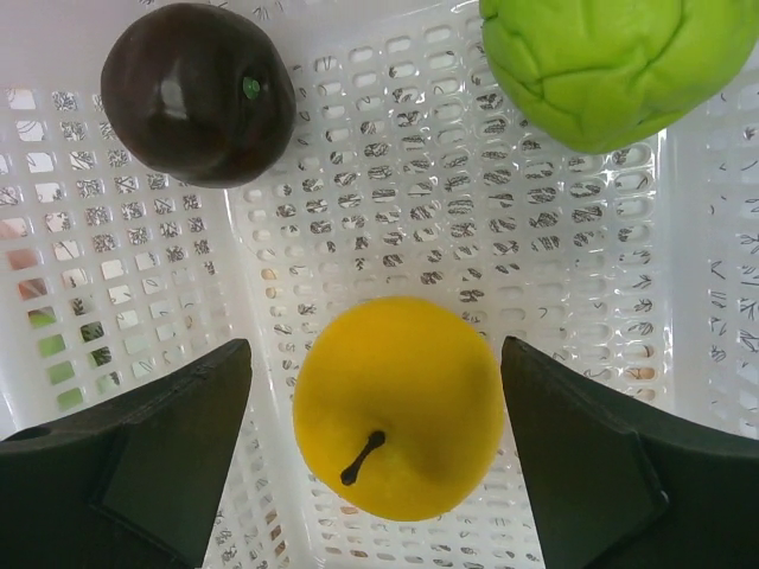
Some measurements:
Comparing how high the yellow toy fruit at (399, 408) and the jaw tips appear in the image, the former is lower.
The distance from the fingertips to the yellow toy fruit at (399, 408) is 20 mm.
